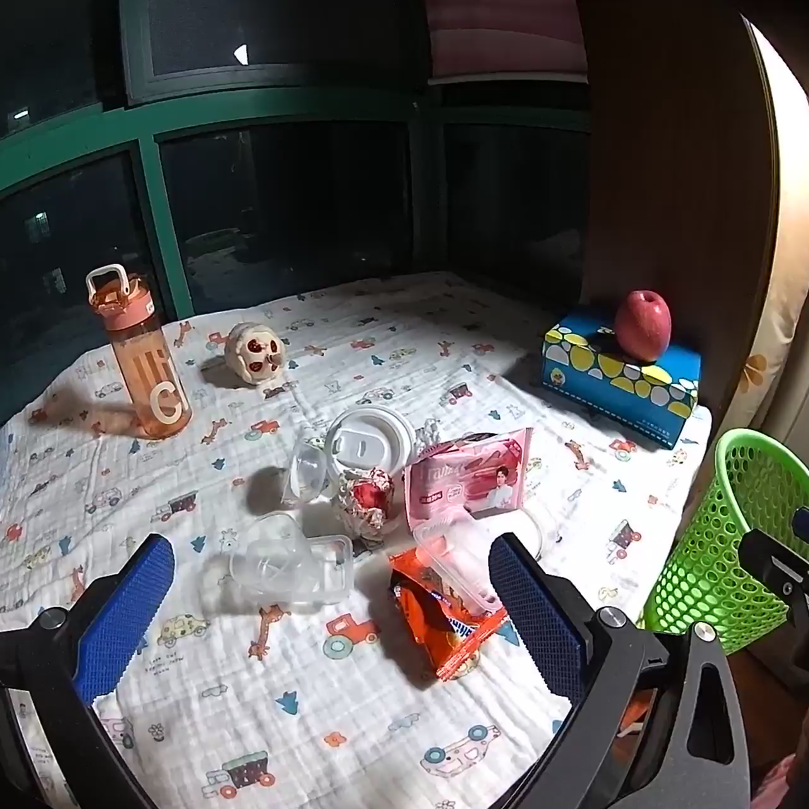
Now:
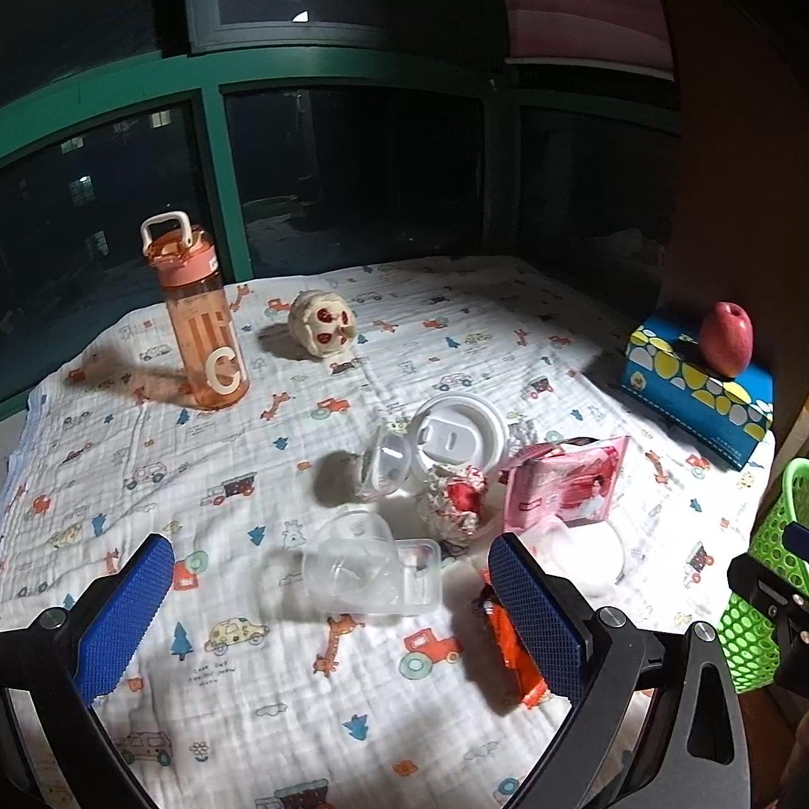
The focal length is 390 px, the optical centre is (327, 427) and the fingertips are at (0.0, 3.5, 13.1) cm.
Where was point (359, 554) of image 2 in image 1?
[282, 553]
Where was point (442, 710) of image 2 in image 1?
[364, 685]
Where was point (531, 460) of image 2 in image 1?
[428, 458]
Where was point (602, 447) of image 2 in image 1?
[501, 440]
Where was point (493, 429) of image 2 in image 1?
[399, 435]
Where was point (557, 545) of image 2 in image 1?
[463, 534]
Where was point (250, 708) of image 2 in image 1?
[197, 691]
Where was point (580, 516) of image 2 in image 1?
[489, 506]
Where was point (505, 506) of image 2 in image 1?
[406, 500]
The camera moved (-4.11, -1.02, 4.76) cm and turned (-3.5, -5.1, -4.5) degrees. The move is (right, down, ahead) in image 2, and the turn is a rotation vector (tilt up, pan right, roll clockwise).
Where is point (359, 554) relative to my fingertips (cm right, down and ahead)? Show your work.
Same point in image 1: (282, 553)
Lens distortion: too large to triangulate
Estimated depth ≈ 29.3 cm
Right of the camera ≈ 2.5 cm
Down from the camera ≈ 10.0 cm
Offset = (right, down, depth) - fingertips = (2.5, 10.0, 29.3) - (0.0, 3.5, 13.1) = (2.5, 6.5, 16.2) cm
Between the fingers? no
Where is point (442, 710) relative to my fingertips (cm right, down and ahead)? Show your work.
Same point in image 1: (364, 685)
Lens distortion: too large to triangulate
Estimated depth ≈ 19.6 cm
Right of the camera ≈ 7.5 cm
Down from the camera ≈ 18.4 cm
Offset = (right, down, depth) - fingertips = (7.5, 18.4, 19.6) - (0.0, 3.5, 13.1) = (7.5, 14.9, 6.5) cm
Between the fingers? no
